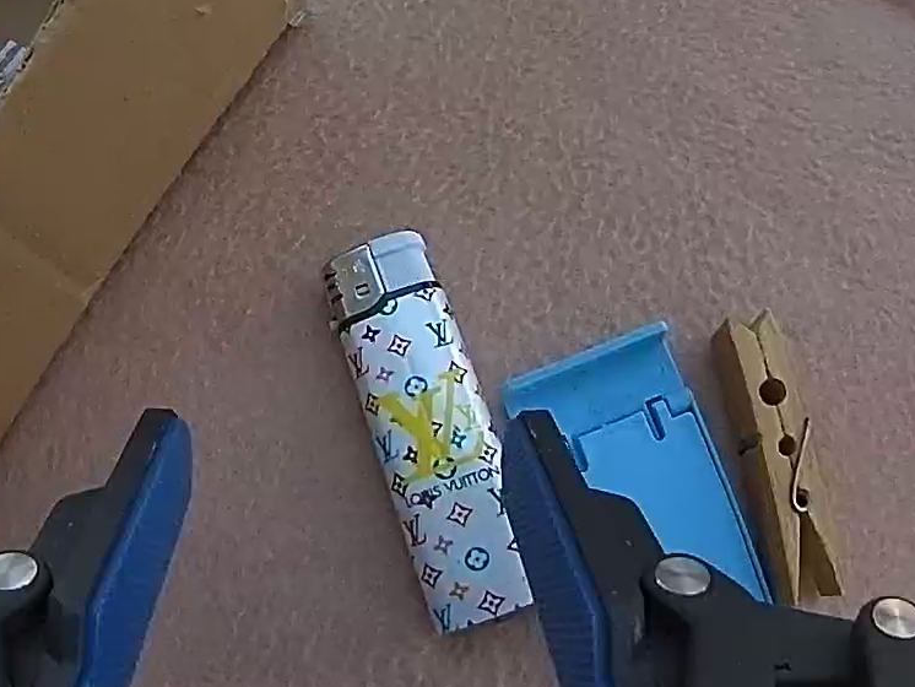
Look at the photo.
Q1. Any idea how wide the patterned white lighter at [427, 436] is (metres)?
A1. About 0.023 metres, judging by the image.

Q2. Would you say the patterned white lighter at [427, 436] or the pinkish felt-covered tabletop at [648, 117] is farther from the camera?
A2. The pinkish felt-covered tabletop is deeper.

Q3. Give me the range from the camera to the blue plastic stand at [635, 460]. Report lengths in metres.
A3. The depth is 0.133 metres.

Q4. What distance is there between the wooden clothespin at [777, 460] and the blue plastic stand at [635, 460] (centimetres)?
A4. Approximately 2.8 centimetres.

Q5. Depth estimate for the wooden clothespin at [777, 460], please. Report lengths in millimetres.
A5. It's about 119 millimetres away.

